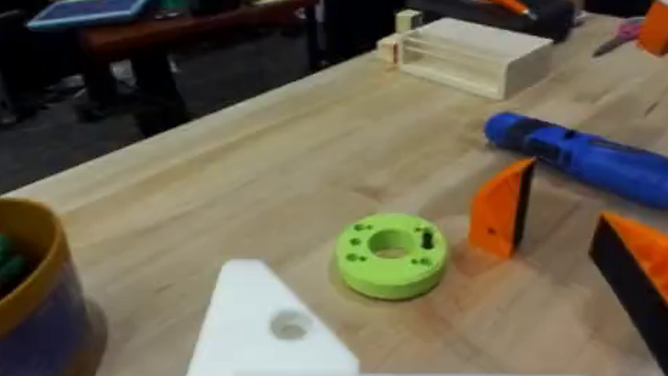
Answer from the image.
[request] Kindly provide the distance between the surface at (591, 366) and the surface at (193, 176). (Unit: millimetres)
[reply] 418mm
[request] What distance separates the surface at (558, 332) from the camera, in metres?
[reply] 0.354m
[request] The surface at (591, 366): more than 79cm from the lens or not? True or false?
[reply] false
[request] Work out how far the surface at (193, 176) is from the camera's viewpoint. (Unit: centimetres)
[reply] 56.9cm
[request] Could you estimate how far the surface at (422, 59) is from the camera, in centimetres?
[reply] 76.2cm
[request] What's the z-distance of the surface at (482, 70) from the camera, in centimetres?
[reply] 68.1cm
